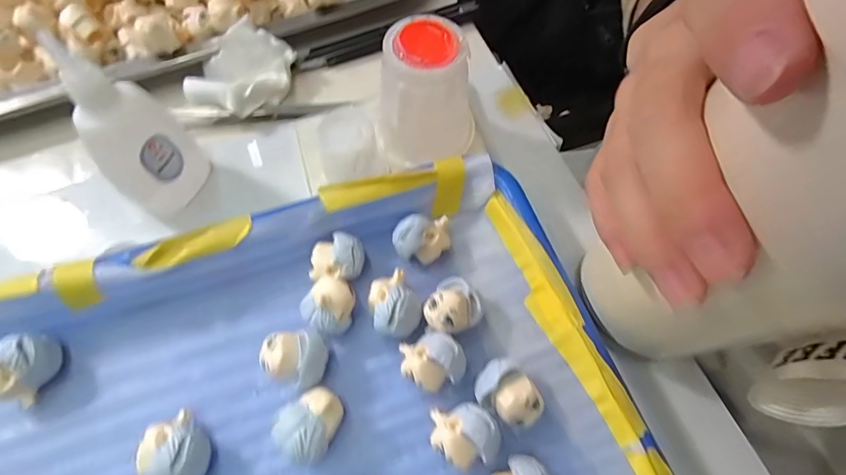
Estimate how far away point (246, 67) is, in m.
0.25
